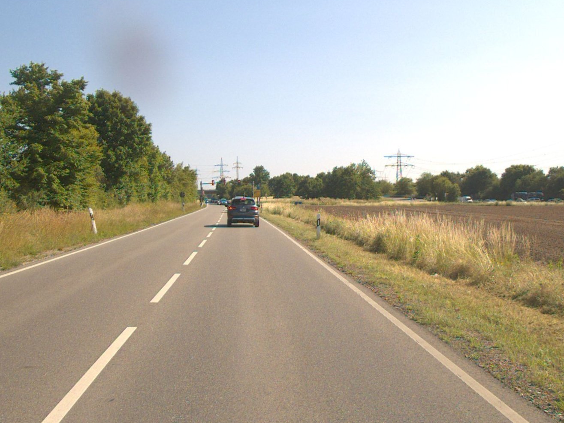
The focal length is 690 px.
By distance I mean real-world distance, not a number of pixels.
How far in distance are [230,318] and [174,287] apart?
10.8 ft

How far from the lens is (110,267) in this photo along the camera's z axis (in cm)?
1509

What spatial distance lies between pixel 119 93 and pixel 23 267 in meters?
41.0

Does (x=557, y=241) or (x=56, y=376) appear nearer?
(x=56, y=376)

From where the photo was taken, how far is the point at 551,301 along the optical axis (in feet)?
35.2

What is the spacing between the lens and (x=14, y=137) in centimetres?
3287

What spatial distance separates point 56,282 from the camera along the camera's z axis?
12.3 meters

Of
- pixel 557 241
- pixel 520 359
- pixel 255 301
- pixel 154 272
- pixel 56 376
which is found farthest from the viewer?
pixel 557 241

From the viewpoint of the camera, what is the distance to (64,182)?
34.3 metres

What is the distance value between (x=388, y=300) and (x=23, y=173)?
25346 mm

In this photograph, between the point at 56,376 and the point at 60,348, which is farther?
the point at 60,348

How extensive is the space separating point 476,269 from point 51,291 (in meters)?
8.42

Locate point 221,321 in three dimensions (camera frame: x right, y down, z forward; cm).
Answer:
(-76, 131, 863)

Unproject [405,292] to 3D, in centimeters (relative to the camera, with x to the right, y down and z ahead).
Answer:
(206, 129, 1173)

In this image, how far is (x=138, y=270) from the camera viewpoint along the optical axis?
48.0ft

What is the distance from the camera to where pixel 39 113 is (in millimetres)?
32540

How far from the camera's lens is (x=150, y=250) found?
20.0 m

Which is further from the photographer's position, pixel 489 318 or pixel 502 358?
pixel 489 318

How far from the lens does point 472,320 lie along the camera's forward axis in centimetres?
898

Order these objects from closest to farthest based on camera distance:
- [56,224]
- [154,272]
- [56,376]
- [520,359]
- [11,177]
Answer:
[56,376] < [520,359] < [154,272] < [56,224] < [11,177]

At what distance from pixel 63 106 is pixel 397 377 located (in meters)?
29.4

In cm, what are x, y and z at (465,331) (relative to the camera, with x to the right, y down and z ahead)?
(214, 134, 818)

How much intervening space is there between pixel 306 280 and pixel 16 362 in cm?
732
